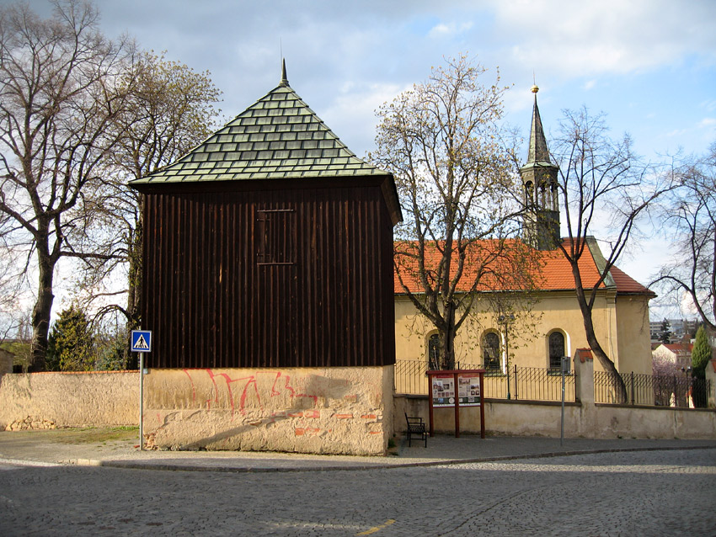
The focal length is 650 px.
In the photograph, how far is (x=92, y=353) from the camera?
2136cm

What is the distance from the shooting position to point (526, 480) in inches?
487

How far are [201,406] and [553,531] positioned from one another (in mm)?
9226

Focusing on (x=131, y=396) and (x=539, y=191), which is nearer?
(x=131, y=396)

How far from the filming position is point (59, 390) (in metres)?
20.1

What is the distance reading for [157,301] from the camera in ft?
50.7

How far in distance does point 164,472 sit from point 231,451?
2.57 meters

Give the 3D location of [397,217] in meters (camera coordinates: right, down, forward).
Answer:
(1.25, -1.63, 20.84)

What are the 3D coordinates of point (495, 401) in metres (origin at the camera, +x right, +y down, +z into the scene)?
(4.19, 4.07, 19.91)

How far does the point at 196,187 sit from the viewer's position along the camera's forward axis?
15.7 m

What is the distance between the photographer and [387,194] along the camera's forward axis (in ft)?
55.5

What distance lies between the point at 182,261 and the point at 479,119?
11.6 meters

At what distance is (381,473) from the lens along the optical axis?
13.0 metres

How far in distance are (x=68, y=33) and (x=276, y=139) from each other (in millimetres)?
11978

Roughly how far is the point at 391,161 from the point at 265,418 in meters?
10.7

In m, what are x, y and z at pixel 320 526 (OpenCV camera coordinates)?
(-0.46, 3.18, 8.04)

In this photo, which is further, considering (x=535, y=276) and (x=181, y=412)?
(x=535, y=276)

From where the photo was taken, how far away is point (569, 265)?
1339 inches

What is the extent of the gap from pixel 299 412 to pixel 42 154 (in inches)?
572

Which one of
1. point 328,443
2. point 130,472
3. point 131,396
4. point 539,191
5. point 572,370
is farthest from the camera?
point 539,191

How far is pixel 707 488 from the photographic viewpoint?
11.6 meters

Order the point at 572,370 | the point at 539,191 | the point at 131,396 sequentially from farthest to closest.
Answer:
the point at 539,191 > the point at 572,370 > the point at 131,396
